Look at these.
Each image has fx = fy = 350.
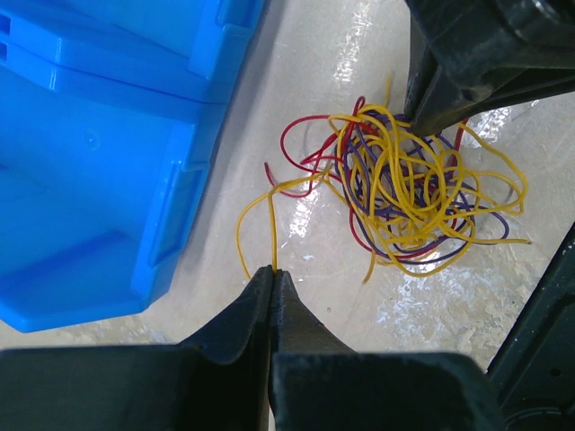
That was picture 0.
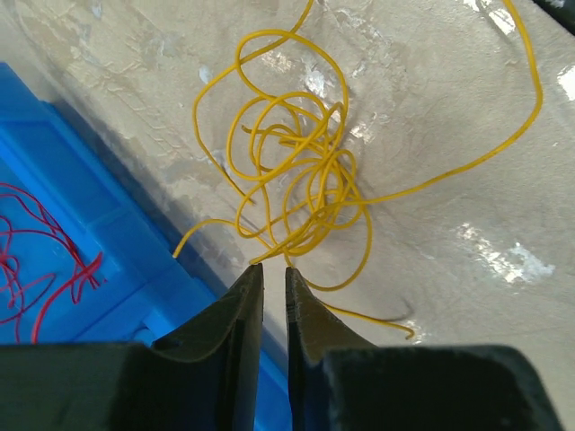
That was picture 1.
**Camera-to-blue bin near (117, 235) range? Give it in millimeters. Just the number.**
184

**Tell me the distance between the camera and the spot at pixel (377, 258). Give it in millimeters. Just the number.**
183

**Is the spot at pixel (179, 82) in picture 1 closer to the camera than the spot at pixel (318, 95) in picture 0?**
Yes

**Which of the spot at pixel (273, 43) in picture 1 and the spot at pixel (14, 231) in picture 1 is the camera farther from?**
spot at pixel (14, 231) in picture 1

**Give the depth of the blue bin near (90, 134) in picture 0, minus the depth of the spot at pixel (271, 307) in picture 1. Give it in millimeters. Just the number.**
59

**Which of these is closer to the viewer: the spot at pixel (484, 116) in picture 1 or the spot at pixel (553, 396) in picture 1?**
spot at pixel (484, 116) in picture 1

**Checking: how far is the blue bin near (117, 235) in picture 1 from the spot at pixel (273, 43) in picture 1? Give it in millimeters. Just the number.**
126

